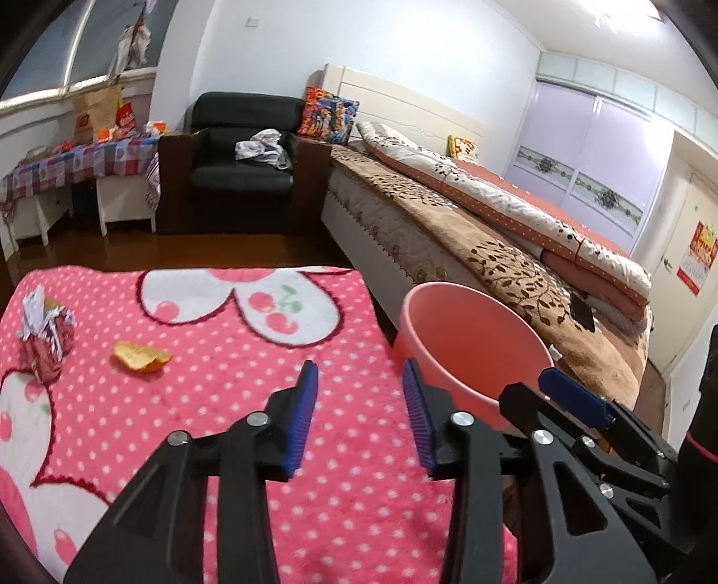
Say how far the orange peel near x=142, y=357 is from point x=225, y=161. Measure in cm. 140.9 cm
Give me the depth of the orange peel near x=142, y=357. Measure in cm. 18.5 cm
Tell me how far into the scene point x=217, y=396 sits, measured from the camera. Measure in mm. 199 mm
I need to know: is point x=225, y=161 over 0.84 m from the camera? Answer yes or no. yes
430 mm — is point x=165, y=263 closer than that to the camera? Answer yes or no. no
